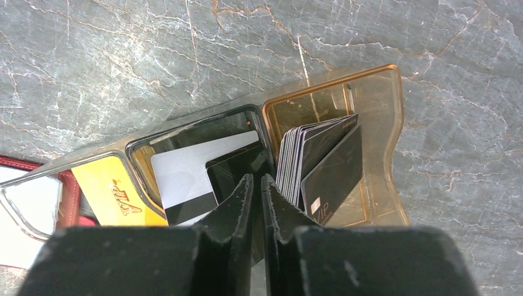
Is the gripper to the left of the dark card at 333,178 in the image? yes
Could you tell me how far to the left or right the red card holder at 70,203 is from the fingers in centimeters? left by 15.8 cm
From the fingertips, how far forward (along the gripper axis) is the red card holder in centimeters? 2.3 cm
